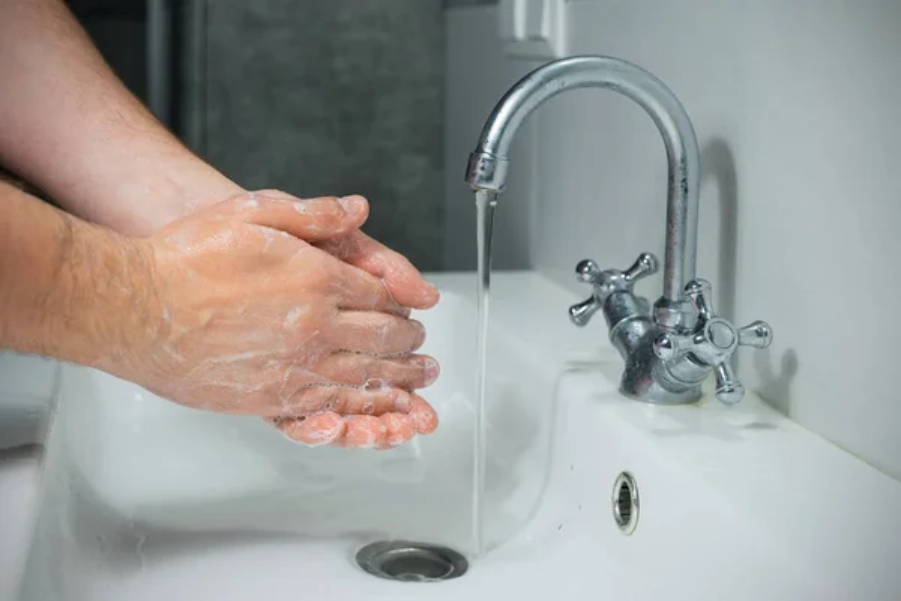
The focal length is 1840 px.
Question: width check, the faucet neck vs 30 centimeters: is it wider
Answer: No.

Question: What gripper opening do I need for the cross-shaped faucet handle at (x=712, y=341)? Reply in plain English.
Answer: Around 5.9 centimeters across.

Question: Length of the chrome faucet (longest side)? Reply in plain English.
Answer: Around 22.7 centimeters long.

